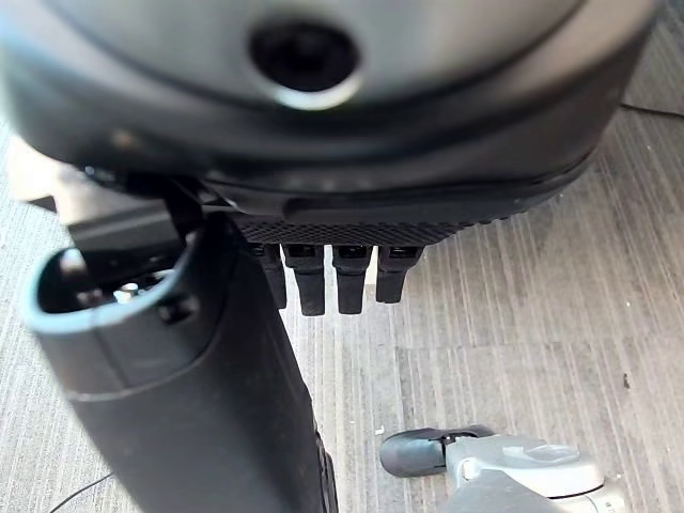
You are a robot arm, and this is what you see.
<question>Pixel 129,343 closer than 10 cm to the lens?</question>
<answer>yes</answer>
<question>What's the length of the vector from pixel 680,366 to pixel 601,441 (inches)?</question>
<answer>My estimate is 7.4 in.</answer>
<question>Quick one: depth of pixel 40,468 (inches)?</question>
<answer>It's roughly 24.0 in from the lens.</answer>
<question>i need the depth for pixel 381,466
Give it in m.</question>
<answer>It's 0.568 m away.</answer>
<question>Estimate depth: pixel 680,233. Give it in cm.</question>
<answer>Close to 59.3 cm.</answer>
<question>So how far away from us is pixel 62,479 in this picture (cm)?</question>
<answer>59.8 cm or so.</answer>
